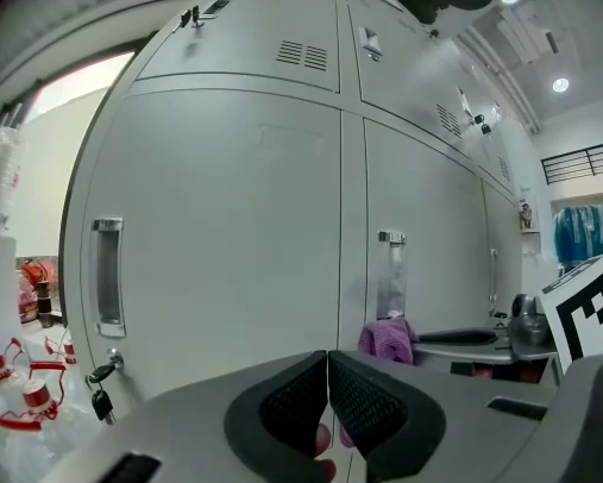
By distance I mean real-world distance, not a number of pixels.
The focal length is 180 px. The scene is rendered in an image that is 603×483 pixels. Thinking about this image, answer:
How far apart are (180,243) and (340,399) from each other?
0.16 m

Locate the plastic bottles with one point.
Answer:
(31, 399)

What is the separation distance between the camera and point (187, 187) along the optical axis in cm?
14.0

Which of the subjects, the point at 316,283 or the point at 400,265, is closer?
the point at 316,283

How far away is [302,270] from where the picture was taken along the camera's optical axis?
0.505 ft

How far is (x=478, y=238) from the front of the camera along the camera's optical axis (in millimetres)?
226

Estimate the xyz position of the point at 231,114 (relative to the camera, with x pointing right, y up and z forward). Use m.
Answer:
(-0.069, 0.123, 0.155)

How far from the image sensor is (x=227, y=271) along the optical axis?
0.14 meters

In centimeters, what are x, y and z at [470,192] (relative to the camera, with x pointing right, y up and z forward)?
(28.7, 9.6, 23.2)

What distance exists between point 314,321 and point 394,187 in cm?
17.0

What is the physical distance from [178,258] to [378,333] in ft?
0.55

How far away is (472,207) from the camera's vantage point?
0.23m

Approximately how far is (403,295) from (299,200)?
0.501ft

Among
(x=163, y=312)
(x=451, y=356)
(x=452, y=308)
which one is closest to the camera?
(x=451, y=356)

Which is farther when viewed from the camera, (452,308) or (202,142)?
(452,308)

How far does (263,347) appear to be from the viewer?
5.43 inches

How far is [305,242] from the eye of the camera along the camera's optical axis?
157mm

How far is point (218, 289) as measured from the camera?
0.14 meters
